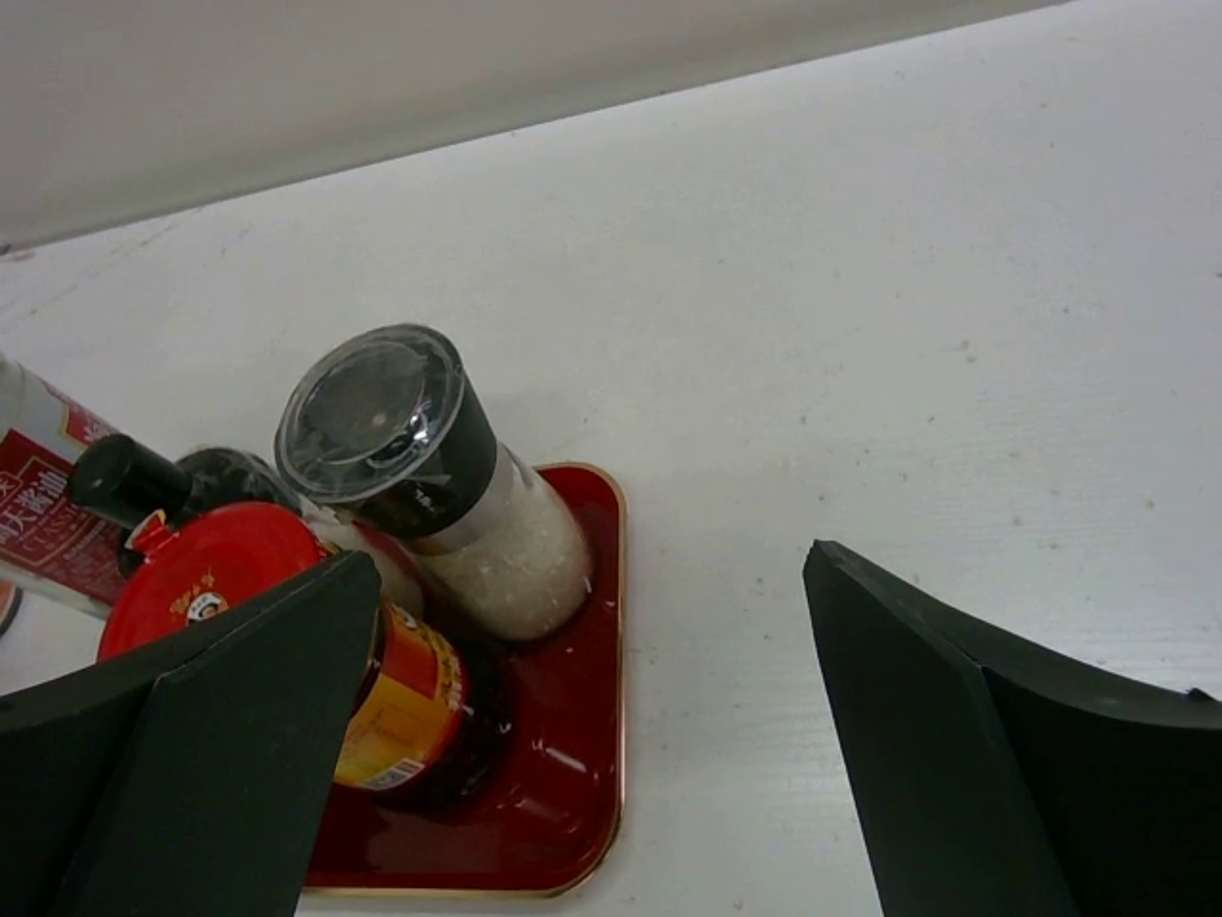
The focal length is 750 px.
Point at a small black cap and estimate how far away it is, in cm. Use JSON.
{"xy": [121, 482], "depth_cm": 21.7}
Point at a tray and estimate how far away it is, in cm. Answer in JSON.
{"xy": [537, 830], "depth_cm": 27.0}
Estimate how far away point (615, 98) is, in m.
0.525
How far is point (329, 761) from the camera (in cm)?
12.2
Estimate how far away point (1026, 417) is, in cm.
30.3
